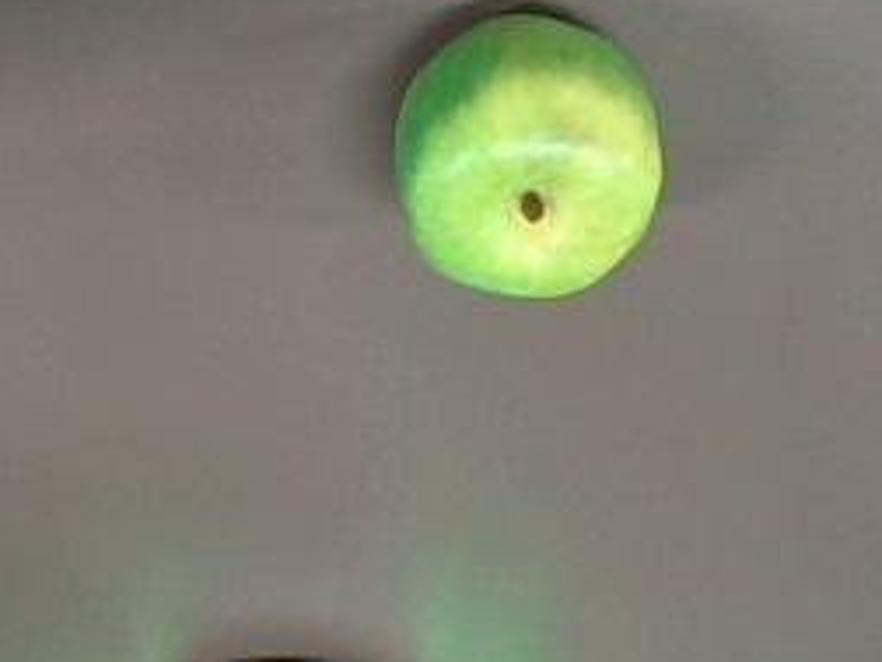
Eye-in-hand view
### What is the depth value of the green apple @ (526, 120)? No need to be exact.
~38 cm.

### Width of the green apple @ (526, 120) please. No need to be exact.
~8 cm.

